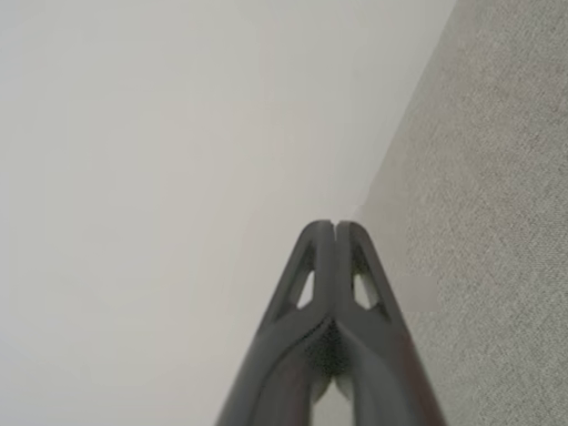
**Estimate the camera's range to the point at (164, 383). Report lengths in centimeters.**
76.8 centimeters.

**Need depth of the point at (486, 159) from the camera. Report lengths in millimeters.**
260 millimeters.

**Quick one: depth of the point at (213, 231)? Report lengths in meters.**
0.640 meters.

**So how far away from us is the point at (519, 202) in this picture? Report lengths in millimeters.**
228 millimeters.

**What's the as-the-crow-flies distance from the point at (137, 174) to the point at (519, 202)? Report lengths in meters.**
0.467 meters.

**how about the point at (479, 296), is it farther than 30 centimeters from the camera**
No.

